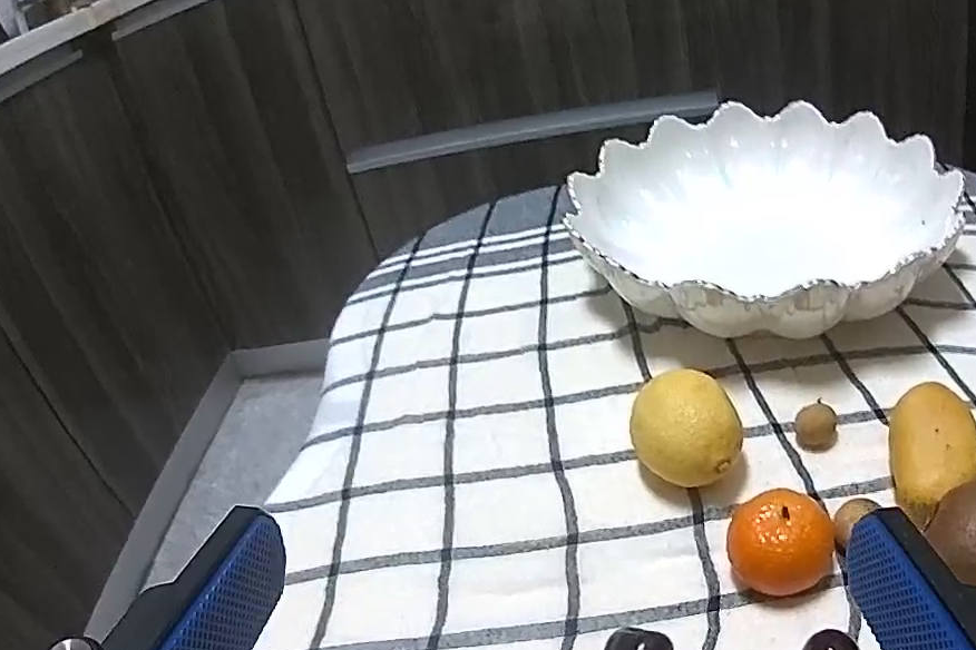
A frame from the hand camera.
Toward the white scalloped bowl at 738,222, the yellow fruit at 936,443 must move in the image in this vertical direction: up.
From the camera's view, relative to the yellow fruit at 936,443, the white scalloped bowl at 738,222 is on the left.
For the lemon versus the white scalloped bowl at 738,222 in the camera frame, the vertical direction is down.
